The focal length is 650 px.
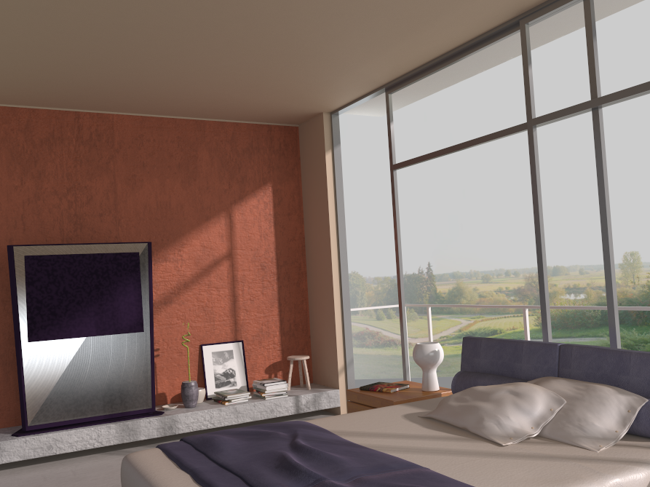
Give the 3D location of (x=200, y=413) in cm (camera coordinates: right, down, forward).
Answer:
(-114, 156, 591)

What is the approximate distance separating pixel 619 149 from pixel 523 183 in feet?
10.9

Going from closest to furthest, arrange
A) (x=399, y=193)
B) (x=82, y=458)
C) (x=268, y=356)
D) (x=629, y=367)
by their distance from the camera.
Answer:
(x=629, y=367) < (x=82, y=458) < (x=268, y=356) < (x=399, y=193)

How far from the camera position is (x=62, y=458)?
5550 mm

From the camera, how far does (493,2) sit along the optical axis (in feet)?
13.9

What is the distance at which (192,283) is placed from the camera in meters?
6.56

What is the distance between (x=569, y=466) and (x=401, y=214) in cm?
2096

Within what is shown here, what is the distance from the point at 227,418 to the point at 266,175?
2.61 m

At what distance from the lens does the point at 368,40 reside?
480 centimetres

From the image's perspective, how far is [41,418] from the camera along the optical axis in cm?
536

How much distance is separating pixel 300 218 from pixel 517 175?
17.2 m

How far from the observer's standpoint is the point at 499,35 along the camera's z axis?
15.5 ft

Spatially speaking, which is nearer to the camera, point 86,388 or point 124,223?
point 86,388

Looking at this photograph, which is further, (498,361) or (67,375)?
(67,375)

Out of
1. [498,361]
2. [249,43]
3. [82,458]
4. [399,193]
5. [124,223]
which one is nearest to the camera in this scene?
[498,361]

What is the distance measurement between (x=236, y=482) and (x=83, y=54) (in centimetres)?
344

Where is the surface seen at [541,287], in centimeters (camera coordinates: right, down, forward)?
(147, 30, 439)

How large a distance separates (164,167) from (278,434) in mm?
3839

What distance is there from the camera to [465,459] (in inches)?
114

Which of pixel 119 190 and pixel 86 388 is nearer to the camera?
pixel 86 388

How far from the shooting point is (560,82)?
74.4ft

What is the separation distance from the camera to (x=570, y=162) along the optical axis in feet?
73.8

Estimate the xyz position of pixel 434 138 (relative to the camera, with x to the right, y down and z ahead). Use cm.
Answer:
(395, -379, 2338)
